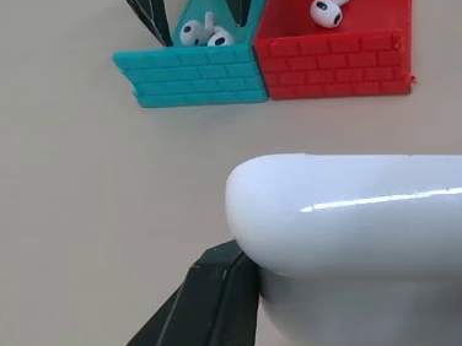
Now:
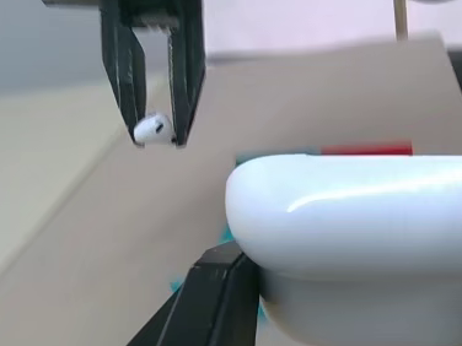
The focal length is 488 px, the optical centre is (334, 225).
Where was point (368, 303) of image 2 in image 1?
moved
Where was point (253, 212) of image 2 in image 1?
moved
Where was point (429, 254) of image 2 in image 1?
moved
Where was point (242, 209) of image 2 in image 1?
moved
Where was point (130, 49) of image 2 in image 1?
out of view
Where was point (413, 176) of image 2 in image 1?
moved
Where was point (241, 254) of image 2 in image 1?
on the gripper
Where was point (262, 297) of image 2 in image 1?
on the gripper
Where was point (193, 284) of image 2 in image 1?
on the gripper
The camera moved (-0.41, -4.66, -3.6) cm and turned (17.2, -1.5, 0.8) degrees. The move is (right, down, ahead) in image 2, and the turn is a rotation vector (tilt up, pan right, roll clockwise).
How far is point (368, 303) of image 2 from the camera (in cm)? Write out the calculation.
Same point in image 1: it moved, so can't triangulate
Depth ≈ 9.0 cm
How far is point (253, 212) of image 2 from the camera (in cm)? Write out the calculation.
Same point in image 1: it moved, so can't triangulate
Depth ≈ 7.7 cm
